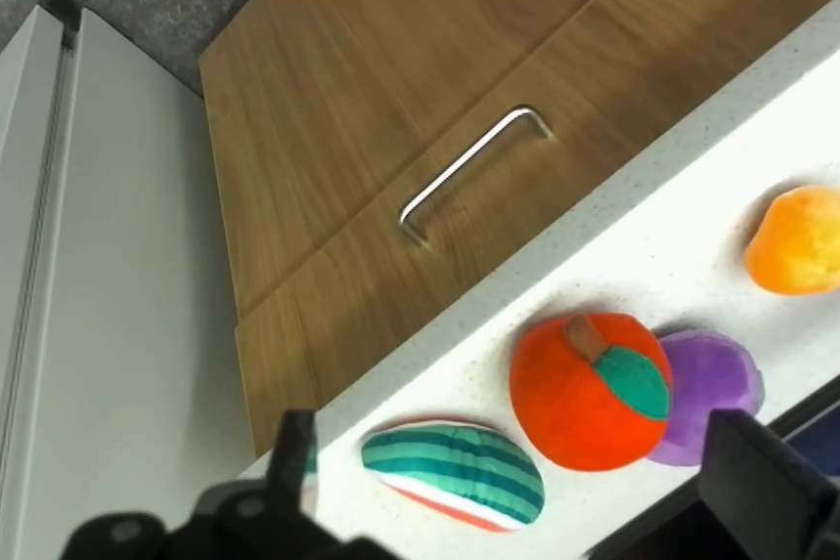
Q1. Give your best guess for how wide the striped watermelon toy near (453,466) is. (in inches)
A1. Probably around 2.0 inches.

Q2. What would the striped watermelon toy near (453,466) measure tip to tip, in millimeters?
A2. 105 millimeters.

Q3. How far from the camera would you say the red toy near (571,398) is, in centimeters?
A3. About 34.2 centimeters from the camera.

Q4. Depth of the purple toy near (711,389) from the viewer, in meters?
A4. 0.370 meters or so.

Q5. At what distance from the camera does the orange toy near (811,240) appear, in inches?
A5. Roughly 13.1 inches.

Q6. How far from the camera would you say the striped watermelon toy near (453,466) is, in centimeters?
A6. I'd estimate 38.4 centimeters.

